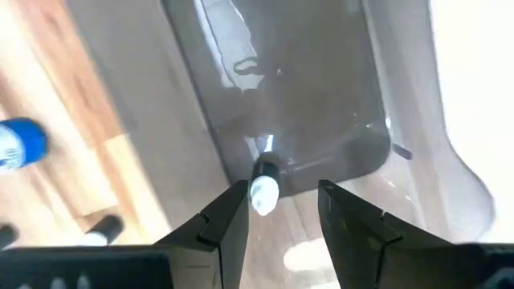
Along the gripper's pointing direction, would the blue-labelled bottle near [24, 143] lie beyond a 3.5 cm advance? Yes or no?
Yes.
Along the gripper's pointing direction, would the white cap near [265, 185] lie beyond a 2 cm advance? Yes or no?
Yes.
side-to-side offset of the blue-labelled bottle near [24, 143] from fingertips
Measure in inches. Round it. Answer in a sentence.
The arm's lateral step to align the jaws with the blue-labelled bottle near [24, 143] is 7 in left.
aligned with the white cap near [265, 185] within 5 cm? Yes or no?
Yes.
